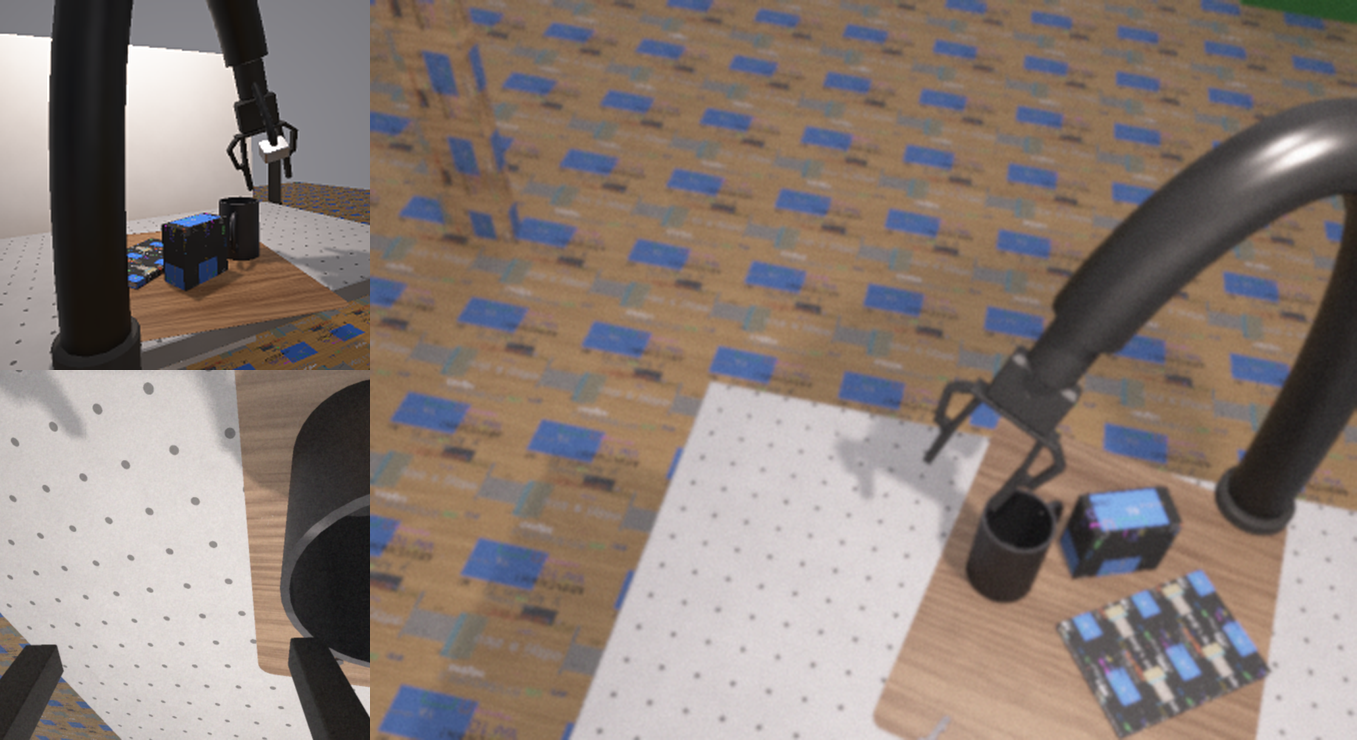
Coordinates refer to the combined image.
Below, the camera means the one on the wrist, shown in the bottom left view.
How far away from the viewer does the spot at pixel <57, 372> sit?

Around 197 millimetres.

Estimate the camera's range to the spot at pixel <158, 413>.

I'd estimate 195 millimetres.

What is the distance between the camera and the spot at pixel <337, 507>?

88 millimetres or so.

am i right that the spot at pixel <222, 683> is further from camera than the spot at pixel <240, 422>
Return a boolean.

true

